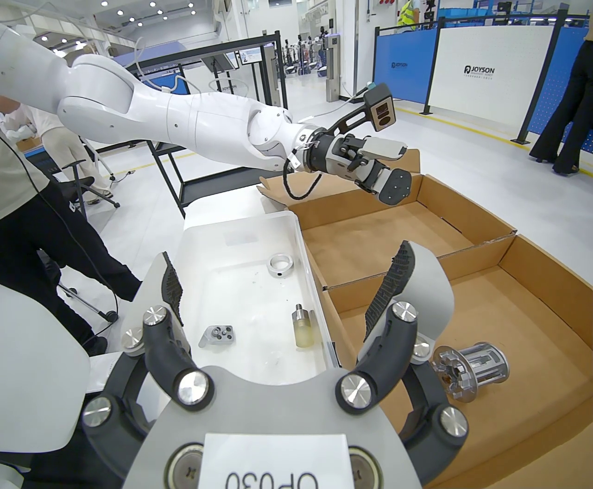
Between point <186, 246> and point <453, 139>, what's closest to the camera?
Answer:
Point <186, 246>, I think.
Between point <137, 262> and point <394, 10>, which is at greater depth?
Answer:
Point <394, 10>, I'd say.
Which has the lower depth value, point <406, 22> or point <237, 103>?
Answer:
I'd say point <237, 103>.
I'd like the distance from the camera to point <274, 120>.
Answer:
Estimated at 0.37 m.
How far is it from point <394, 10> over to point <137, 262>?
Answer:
approx 5.02 m
